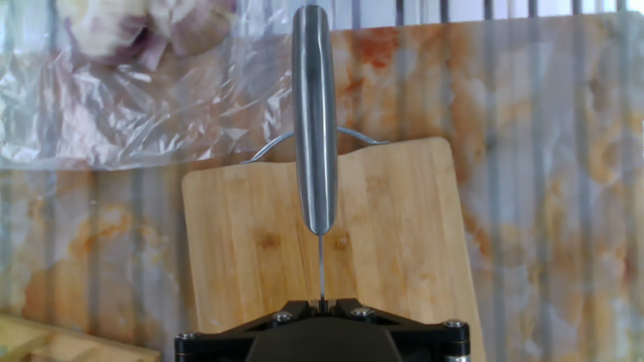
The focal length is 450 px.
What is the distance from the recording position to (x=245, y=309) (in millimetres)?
391

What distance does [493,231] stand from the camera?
0.409 meters

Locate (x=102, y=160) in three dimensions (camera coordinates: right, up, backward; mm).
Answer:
(-202, 24, -412)

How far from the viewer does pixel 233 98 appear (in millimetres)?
410

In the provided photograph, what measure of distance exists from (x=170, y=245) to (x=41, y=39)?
224mm

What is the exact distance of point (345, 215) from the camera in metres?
0.394

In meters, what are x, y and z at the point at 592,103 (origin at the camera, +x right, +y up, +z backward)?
(0.240, 0.076, -0.412)

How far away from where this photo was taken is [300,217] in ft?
1.295

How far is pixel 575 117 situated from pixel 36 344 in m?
0.512

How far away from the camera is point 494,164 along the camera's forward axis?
0.411 m

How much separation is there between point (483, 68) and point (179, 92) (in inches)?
10.85

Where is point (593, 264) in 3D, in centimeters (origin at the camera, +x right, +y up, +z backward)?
(23.8, -6.9, -40.7)

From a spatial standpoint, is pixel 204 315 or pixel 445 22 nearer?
pixel 204 315

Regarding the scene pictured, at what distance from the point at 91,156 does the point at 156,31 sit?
127 mm

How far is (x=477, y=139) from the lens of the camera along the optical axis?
412 millimetres

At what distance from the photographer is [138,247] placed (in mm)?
412

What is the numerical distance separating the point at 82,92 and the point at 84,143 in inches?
1.79

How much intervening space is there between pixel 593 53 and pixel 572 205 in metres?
0.139

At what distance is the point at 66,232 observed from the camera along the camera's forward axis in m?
0.413
